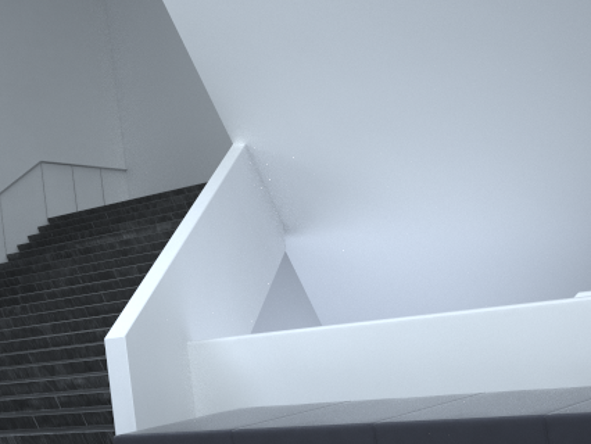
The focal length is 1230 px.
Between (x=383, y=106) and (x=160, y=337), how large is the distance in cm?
436

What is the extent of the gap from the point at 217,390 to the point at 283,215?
5.83 meters

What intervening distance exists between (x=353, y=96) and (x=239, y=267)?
2.77 meters

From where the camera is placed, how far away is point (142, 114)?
85.5 ft

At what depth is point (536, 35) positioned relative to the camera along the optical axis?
513 inches

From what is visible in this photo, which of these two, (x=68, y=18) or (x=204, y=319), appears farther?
(x=68, y=18)

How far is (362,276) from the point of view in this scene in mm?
19501

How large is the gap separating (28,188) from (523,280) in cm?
983

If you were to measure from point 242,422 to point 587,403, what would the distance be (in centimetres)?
257

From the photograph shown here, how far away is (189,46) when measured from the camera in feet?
52.9

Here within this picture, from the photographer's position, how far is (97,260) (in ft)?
63.4

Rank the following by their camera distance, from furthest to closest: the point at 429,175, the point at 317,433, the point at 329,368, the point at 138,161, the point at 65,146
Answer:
the point at 138,161, the point at 65,146, the point at 429,175, the point at 329,368, the point at 317,433

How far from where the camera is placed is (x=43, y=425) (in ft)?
45.1

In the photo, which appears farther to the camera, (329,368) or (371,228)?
(371,228)

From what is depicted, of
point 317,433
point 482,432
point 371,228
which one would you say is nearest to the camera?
point 482,432

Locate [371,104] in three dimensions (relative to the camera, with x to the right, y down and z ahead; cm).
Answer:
(93, -146, 1541)

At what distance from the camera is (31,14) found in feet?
77.7

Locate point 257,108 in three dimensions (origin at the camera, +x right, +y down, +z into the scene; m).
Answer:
(-0.52, -1.54, 16.69)

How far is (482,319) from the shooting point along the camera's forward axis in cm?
1153

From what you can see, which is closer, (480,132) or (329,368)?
(329,368)

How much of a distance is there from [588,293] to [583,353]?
86.9 inches

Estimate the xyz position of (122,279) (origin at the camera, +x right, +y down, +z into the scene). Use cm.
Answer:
(-246, 82, 1742)

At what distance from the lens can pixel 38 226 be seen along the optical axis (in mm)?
22822
